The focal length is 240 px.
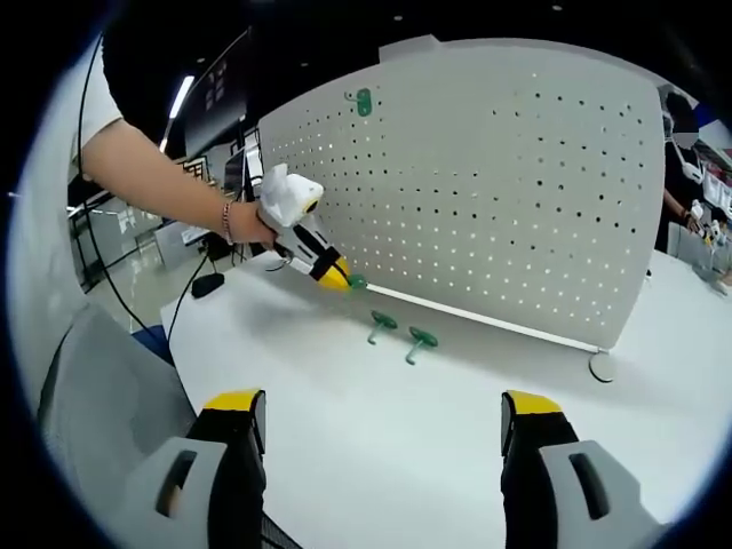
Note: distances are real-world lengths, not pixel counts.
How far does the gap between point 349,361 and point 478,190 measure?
26.3 cm

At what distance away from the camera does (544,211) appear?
0.219 meters

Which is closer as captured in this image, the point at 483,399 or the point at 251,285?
the point at 483,399

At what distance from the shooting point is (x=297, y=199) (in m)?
0.275

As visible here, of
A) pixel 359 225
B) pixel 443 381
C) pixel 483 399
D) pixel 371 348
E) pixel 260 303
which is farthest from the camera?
pixel 260 303

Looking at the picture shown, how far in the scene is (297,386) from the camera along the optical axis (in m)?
0.257

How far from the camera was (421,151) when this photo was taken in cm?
27.5

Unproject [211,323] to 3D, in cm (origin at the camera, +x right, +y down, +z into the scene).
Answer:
(-32.0, 8.0, 37.6)

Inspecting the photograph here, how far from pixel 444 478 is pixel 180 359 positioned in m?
0.411

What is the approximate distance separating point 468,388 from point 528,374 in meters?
0.082

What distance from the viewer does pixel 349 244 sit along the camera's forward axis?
0.426 m

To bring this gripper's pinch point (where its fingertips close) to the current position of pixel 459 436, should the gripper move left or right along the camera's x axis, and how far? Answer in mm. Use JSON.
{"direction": "right", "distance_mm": 65}

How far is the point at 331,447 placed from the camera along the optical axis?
0.187 m

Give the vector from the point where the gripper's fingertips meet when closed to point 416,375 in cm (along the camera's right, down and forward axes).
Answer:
(3.2, 5.3, 13.5)

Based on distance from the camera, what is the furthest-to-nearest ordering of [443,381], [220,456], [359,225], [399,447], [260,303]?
[260,303] > [359,225] > [443,381] > [399,447] > [220,456]

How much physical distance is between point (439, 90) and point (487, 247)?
208mm

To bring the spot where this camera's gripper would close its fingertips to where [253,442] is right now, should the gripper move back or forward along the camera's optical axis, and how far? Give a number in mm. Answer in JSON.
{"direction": "back", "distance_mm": 59}

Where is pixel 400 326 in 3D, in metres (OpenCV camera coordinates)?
(0.031, 0.065, 0.344)

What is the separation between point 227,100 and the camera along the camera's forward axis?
1.614ft

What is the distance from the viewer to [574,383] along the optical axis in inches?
7.98

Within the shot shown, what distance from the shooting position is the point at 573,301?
9.27 inches

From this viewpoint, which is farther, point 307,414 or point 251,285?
point 251,285

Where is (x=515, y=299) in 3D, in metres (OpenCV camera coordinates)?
(0.181, 0.024, 0.288)

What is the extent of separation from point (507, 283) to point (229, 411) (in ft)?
1.034

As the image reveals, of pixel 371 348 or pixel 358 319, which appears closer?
pixel 371 348

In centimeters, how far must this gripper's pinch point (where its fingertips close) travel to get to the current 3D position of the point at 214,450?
10.1

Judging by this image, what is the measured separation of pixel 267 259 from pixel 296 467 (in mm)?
576
